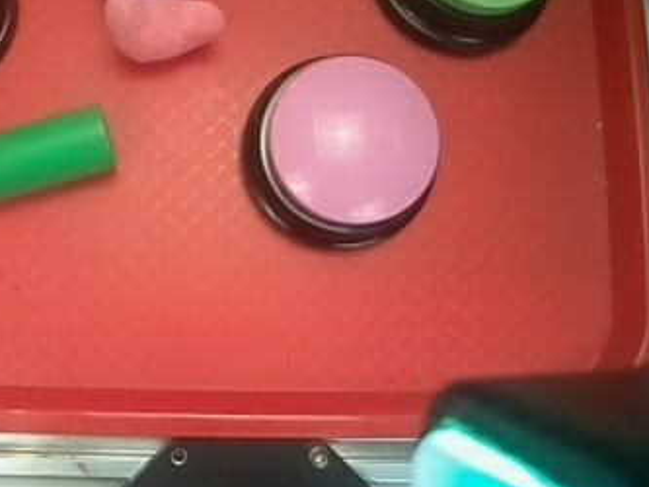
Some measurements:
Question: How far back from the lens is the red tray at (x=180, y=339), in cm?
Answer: 29cm

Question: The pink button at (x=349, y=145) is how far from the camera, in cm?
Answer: 28cm

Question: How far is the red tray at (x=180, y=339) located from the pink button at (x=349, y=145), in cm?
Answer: 11cm

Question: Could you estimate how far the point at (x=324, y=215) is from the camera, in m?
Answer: 0.27m

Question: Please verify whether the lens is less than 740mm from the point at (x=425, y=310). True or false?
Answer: true

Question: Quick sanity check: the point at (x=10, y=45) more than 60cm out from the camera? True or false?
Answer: false

